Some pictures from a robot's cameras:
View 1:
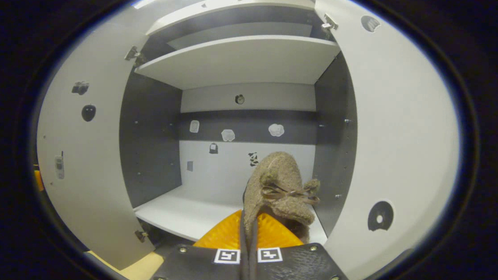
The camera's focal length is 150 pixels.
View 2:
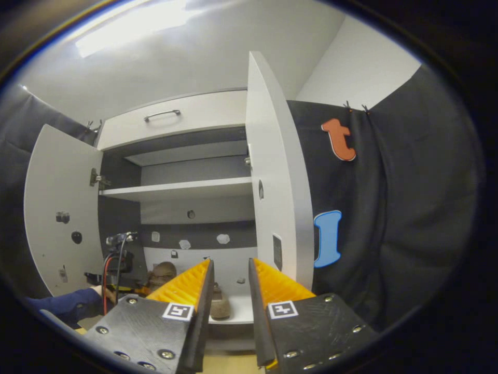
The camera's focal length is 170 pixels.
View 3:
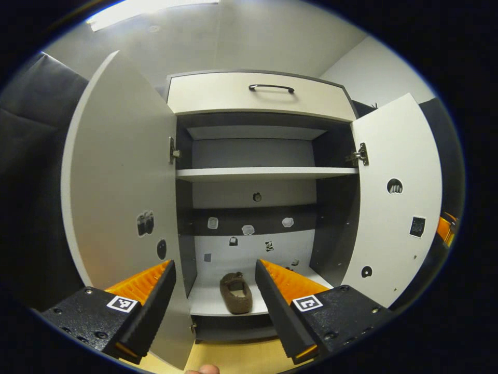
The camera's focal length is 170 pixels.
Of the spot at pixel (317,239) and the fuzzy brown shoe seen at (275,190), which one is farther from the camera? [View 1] the spot at pixel (317,239)
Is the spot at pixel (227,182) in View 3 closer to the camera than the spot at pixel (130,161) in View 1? no
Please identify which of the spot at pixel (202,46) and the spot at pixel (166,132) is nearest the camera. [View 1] the spot at pixel (202,46)
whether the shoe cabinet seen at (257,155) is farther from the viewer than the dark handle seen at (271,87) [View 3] yes
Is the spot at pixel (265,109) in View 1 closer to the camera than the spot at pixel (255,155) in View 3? yes
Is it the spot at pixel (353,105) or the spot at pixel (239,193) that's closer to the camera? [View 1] the spot at pixel (353,105)
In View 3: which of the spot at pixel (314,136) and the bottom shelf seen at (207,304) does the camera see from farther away the spot at pixel (314,136)
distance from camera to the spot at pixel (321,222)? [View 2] around 68.1 centimetres
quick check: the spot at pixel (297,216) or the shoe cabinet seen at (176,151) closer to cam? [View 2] the spot at pixel (297,216)
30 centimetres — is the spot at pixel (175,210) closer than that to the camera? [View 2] no
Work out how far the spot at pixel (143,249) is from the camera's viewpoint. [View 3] around 17.8 centimetres
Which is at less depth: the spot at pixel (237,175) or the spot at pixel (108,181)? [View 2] the spot at pixel (108,181)
